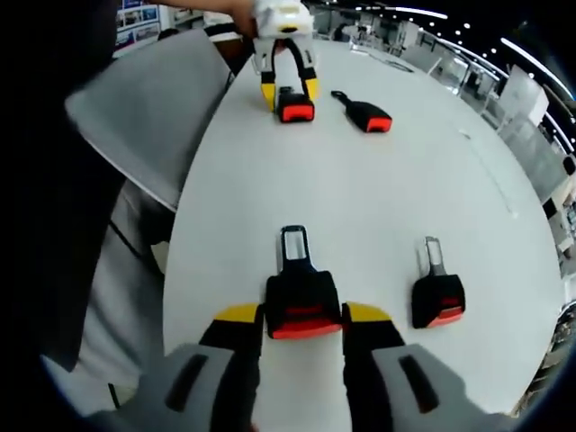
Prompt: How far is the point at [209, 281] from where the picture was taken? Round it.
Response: 0.15 metres

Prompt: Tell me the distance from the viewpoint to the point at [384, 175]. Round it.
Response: 0.21 metres

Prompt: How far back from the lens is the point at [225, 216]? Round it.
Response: 0.18 metres

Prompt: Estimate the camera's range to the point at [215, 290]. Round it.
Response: 0.14 metres

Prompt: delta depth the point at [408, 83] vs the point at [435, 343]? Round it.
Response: 0.36 metres

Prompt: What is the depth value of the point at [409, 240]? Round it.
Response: 0.17 metres

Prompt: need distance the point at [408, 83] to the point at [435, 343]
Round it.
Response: 0.79 metres

